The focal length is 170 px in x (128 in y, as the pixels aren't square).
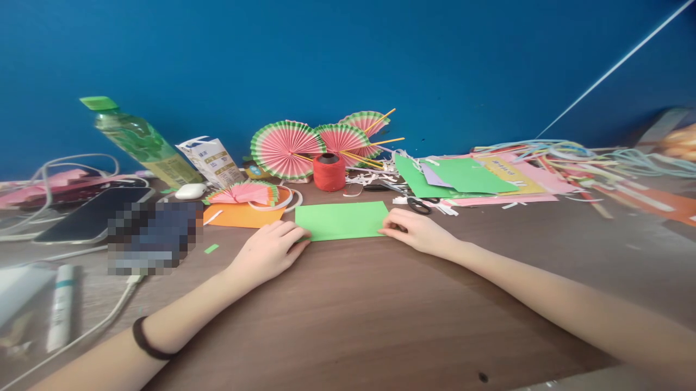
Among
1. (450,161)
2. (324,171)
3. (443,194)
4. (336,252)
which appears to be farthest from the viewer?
(450,161)

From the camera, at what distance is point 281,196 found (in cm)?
33.4

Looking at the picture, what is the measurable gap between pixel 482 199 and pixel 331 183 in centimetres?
31.5

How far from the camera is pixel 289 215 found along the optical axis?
0.321 meters

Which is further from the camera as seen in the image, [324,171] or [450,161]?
[450,161]

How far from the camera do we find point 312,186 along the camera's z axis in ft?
1.302

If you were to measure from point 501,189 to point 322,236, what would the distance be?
0.400 m

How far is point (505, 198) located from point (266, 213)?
0.481 metres

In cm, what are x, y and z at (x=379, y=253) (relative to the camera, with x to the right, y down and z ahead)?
(5.8, 11.4, 26.3)

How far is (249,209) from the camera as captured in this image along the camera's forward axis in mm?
324

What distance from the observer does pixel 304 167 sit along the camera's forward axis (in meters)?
0.377

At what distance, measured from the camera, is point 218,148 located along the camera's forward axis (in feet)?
1.061

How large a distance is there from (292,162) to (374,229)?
243 mm

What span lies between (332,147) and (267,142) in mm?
128

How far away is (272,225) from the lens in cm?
24.7

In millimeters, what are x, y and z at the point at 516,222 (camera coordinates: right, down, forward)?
(322, 63, 320)

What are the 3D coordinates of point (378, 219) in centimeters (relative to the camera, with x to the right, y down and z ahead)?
(6.6, 5.4, 31.3)

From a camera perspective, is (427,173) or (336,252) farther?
(427,173)

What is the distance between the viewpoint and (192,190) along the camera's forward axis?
1.162ft

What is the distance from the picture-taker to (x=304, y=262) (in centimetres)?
25.4

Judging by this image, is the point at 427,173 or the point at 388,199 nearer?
the point at 388,199

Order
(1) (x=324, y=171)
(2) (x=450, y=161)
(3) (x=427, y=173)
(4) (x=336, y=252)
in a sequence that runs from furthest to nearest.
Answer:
(2) (x=450, y=161)
(3) (x=427, y=173)
(1) (x=324, y=171)
(4) (x=336, y=252)

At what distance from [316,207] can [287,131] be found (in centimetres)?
19.7
